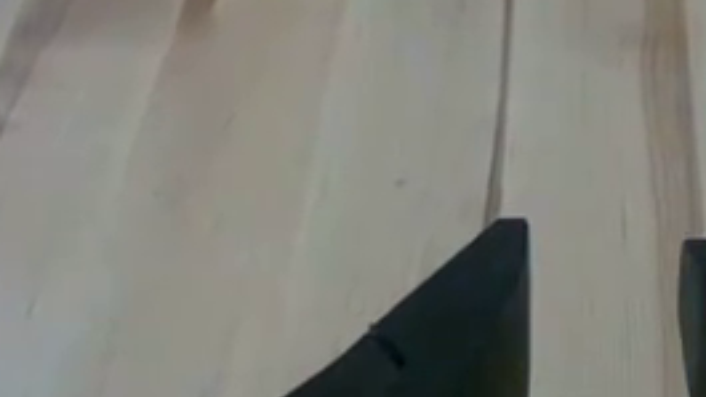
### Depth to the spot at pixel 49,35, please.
approximately 23.9 cm

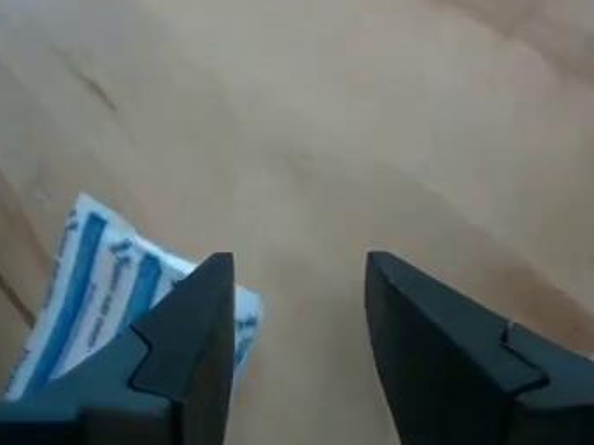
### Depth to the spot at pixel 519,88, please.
approximately 11.4 cm

